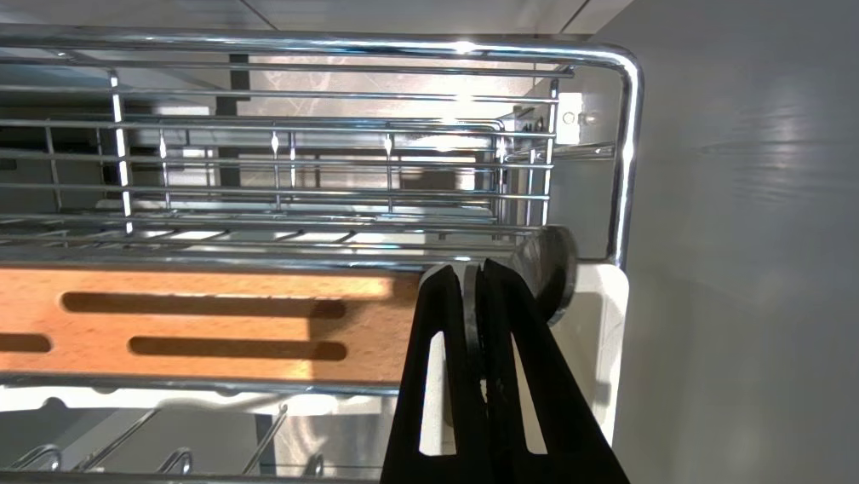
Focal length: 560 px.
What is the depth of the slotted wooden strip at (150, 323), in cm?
24.0
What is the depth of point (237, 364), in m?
0.23
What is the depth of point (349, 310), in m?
0.22
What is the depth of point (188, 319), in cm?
22.5
